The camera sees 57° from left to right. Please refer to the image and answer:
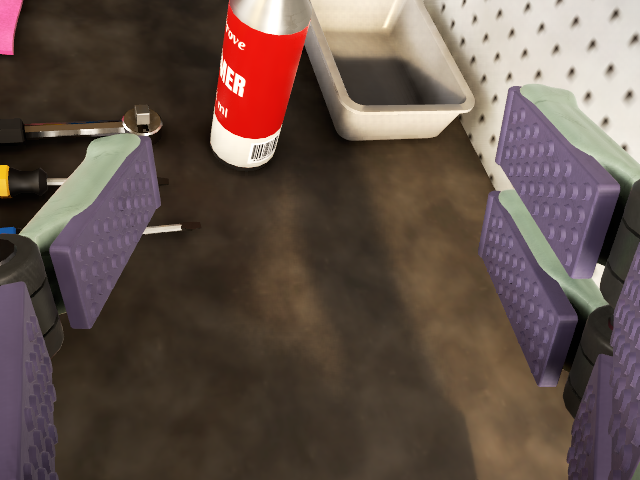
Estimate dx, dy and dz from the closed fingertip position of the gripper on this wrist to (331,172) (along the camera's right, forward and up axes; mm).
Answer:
(11, 459, 59)

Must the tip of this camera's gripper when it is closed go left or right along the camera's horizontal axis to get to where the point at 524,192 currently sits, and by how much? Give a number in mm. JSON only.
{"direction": "right", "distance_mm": 41}

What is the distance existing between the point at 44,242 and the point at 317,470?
1.204ft

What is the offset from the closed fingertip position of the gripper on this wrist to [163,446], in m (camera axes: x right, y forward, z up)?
(-0.110, 0.278, -0.153)

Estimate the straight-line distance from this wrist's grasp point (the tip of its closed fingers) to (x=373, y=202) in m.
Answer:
0.454

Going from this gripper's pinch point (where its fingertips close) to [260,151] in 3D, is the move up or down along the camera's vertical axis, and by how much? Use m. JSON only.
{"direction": "up", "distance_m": 0.073}

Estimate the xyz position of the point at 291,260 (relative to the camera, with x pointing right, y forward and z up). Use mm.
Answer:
(-25, 519, -18)

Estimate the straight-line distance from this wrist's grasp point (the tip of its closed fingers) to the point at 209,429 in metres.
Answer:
0.336

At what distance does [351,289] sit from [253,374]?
4.67 inches

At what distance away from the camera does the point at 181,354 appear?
44.8 cm

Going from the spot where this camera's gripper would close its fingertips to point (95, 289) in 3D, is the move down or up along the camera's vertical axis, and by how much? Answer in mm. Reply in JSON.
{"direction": "down", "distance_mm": 18}

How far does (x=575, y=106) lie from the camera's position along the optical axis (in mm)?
119

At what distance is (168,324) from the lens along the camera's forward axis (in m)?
0.459

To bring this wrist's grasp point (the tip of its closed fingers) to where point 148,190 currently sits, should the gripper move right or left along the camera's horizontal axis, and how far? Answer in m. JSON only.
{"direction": "left", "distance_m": 0.041}

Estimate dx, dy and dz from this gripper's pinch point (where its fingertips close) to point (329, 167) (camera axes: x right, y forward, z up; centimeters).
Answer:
(0.9, 46.2, 6.4)

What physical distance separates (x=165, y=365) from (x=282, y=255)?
14.0 cm

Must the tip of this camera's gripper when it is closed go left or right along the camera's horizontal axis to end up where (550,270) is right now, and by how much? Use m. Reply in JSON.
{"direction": "right", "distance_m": 0.044}

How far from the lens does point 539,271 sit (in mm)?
115

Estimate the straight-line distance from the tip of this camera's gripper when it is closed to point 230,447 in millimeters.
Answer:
335

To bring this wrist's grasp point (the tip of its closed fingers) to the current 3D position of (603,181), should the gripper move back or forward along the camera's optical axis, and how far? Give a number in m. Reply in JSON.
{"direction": "back", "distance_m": 0.040}
